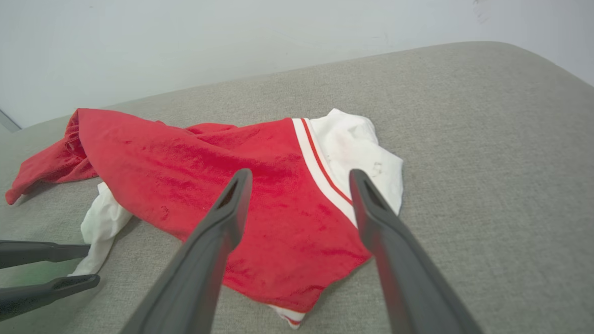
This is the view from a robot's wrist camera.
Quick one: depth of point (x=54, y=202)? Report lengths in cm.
Estimated at 27.5 cm.

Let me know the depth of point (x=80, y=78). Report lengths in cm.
It's about 64.7 cm away.

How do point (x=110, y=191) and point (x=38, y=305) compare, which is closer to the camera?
The closer one is point (x=38, y=305).

